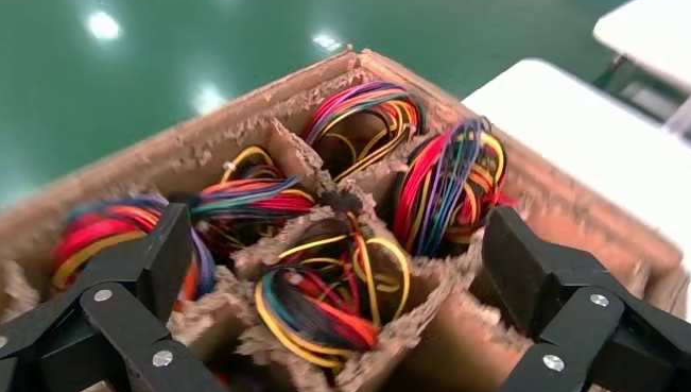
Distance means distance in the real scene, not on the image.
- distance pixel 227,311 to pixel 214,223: 7.3 centimeters
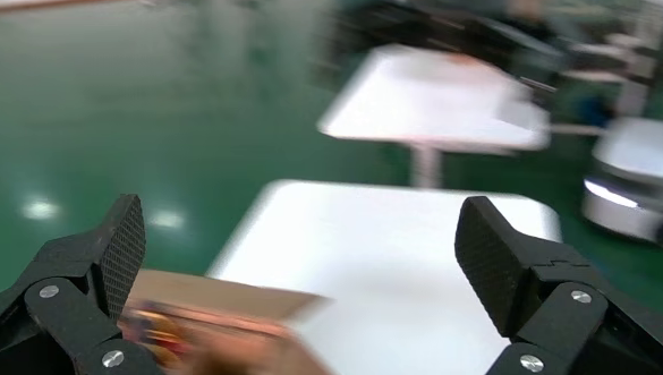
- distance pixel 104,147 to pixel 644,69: 293.3 centimeters
